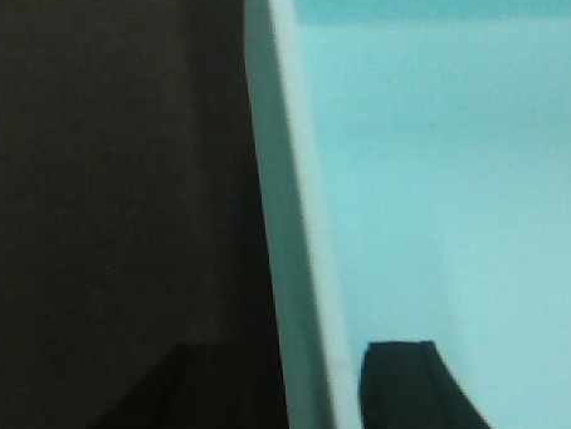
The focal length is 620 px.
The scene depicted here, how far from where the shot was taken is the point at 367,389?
91 mm

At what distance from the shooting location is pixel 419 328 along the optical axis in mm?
207

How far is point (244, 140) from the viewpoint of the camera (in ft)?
0.831

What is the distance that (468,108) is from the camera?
0.220m

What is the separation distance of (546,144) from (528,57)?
3.3cm

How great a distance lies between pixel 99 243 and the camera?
236mm

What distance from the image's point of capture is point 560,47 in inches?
8.96

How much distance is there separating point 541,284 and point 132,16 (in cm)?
19.7

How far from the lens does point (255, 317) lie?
23.3 cm

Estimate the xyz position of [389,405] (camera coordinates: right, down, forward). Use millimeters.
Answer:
(14, 26, 84)

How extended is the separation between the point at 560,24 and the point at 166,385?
0.204 m

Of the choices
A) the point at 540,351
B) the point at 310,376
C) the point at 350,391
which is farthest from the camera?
the point at 540,351

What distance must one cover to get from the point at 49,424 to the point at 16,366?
0.023m

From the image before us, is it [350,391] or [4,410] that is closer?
[350,391]

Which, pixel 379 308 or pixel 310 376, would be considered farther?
pixel 379 308

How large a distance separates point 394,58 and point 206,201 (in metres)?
0.090

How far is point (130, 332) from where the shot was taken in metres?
0.227

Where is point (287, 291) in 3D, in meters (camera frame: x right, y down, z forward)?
(0.000, 0.020, 0.159)

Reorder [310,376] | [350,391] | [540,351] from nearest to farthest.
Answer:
[350,391] → [310,376] → [540,351]

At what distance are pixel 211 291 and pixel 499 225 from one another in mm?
107

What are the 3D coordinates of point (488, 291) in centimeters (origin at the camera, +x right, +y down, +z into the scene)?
(6.8, 2.6, 20.9)

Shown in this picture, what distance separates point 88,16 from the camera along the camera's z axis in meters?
0.267
